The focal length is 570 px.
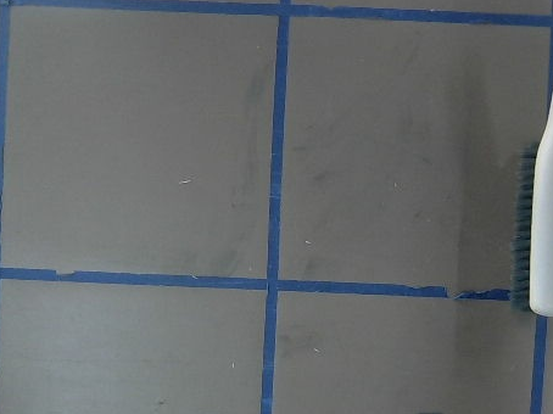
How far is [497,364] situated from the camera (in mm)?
489

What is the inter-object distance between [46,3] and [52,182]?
0.509 ft

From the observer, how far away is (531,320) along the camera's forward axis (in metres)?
0.49

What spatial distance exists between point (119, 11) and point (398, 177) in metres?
0.28

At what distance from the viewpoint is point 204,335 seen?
0.49 metres

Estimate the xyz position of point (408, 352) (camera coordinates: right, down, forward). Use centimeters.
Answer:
(11.6, 12.8, 49.0)

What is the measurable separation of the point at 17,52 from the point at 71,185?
124mm

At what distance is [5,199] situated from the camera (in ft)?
1.63

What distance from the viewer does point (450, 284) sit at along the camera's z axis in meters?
0.49

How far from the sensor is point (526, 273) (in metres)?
0.48

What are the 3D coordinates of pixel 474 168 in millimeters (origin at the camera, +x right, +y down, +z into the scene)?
(172, -33, 494)

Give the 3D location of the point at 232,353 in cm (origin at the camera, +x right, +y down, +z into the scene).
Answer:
(-3.9, 13.0, 49.2)

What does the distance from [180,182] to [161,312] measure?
116 millimetres

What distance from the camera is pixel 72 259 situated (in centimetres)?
49.6

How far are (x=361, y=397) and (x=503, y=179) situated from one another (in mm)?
228

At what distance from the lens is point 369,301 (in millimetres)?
492

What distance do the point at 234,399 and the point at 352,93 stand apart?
28.8 cm

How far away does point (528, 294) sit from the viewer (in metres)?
0.48
